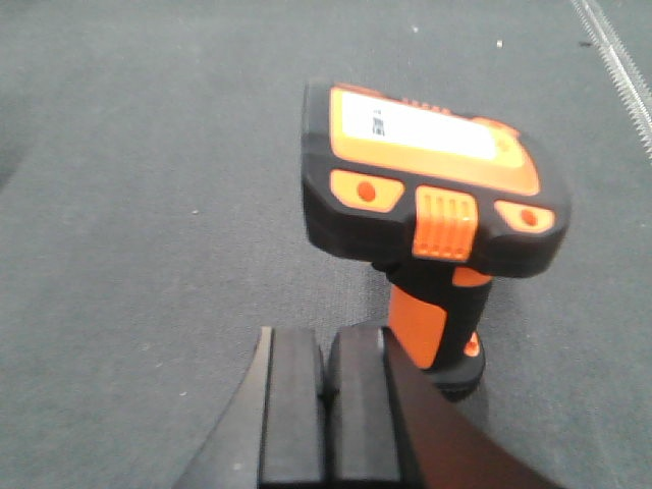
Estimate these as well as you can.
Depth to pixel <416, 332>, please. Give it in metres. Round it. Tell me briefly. From where the picture was taken, pixel <416, 332> is about 0.25 metres away.
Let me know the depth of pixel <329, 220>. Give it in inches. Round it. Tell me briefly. Relative to the camera, pixel <329, 220> sits at a depth of 6 inches.
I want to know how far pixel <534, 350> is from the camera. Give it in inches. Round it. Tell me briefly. The depth of pixel <534, 350> is 12 inches.
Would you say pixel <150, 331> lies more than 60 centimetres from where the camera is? No
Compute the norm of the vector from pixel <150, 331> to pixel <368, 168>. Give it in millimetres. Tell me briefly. Straight-line distance, pixel <150, 331> to pixel <368, 168>: 234 millimetres.
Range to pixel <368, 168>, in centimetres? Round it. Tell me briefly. Pixel <368, 168> has a depth from the camera of 16 centimetres.
